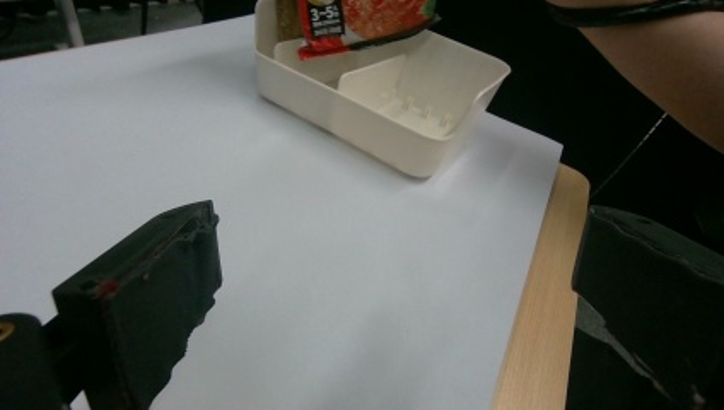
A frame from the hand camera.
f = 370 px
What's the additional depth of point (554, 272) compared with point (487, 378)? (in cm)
10.7 cm more distance.
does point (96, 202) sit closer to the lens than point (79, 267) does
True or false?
False.
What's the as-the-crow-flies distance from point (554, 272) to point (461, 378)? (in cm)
I get 16.2 cm.
